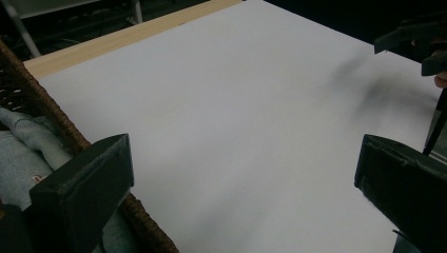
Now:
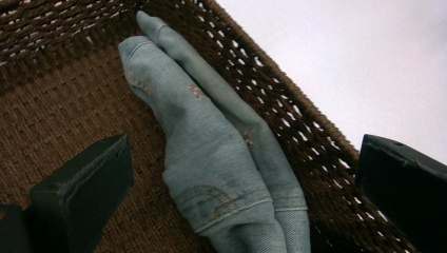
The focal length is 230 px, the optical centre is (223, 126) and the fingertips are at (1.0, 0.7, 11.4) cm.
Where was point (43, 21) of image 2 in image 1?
out of view
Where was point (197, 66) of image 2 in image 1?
[50, 154]
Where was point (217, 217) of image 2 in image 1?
out of view
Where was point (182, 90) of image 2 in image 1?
[24, 181]
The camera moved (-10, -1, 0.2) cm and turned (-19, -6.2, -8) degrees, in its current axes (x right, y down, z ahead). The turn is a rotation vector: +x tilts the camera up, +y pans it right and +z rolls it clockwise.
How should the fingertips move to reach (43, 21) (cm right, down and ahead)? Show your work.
Match in image 1: out of view, so can't triangulate
Depth ≈ 23.9 cm
Right of the camera ≈ -18.9 cm
Down from the camera ≈ -11.1 cm
Offset = (right, down, depth) − fingertips = (-18.9, -11.1, 23.9) − (1.0, 0.7, 11.4) = (-19.9, -11.8, 12.5) cm
Between the fingers? no
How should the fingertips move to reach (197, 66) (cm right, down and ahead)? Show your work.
Match in image 1: (50, 154)
Lens distortion: small
With the camera's turn undone = (50, 154) rotated by (19, 6.2, 8) degrees = (85, 56)
Parallax in x = 85 − 197 = -112 px
Pixels from centre = 85 − 223 = -138 px
Depth = (focal length × move right − pixels from centre × move ahead) ÷ parallax = (230 × (-10) − (-138) × 0.2) ÷ (-112) = (-2300 − (-27.6)) ÷ (-112) = -2272.4 ÷ (-112) = 20.3 cm
Right of the camera = (x − centre x) × depth ÷ focal length = (197 − 223) × 20.3 ÷ 230 = -2.3 cm
Down from the camera = (y − centre y) × depth ÷ focal length = (66 − 126) × 20.3 ÷ 230 = -5.3 cm
Offset = (right, down, depth) − fingertips = (-2.3, -5.3, 20.3) − (1.0, 0.7, 11.4) = (-3.3, -6.0, 8.9) cm
Between the fingers? no
